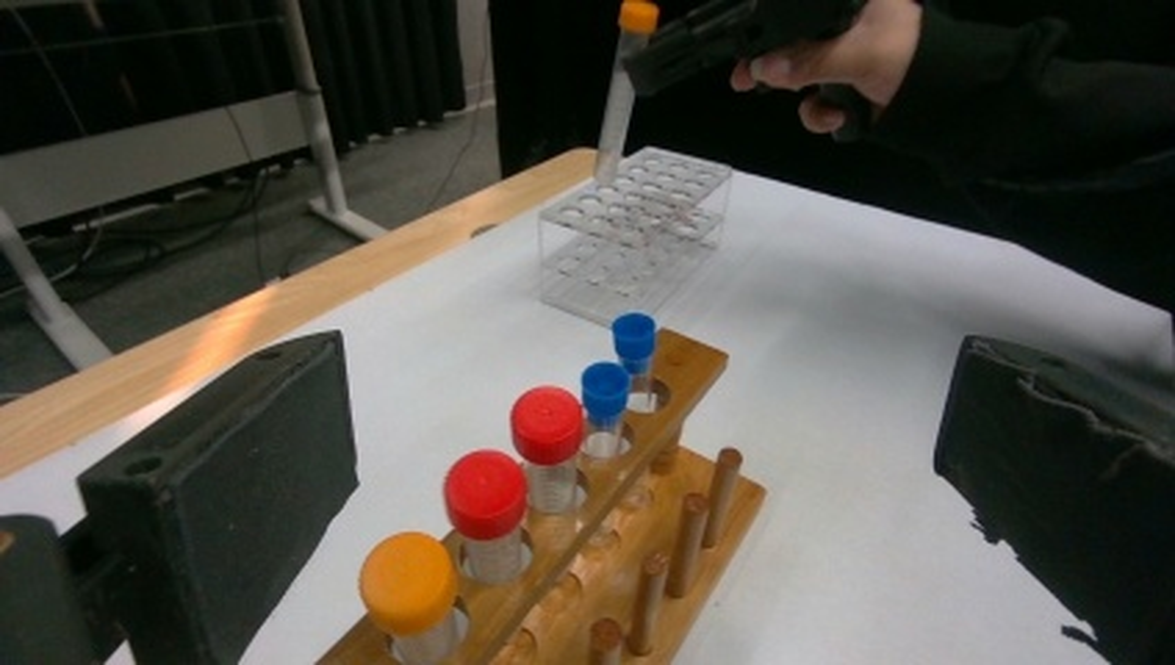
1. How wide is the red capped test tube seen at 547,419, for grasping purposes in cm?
Approx. 1.5 cm
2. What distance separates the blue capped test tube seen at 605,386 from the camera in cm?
Approx. 19.9 cm
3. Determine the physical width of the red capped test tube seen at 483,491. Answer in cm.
Approx. 1.8 cm
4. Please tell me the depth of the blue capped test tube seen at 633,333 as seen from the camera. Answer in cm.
Approx. 22.0 cm
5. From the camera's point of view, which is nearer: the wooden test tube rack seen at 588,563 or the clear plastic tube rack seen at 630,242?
The wooden test tube rack
